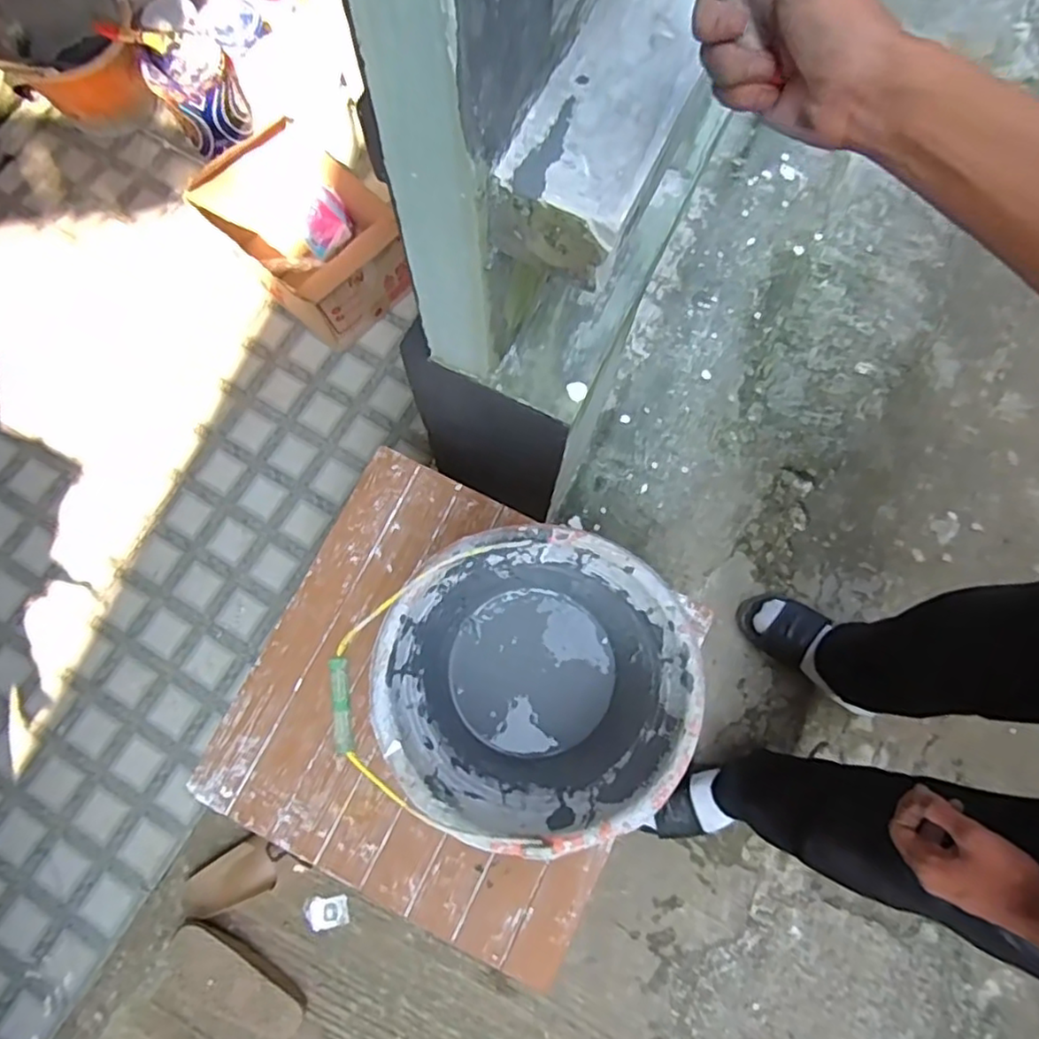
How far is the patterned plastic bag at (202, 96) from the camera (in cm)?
135.4
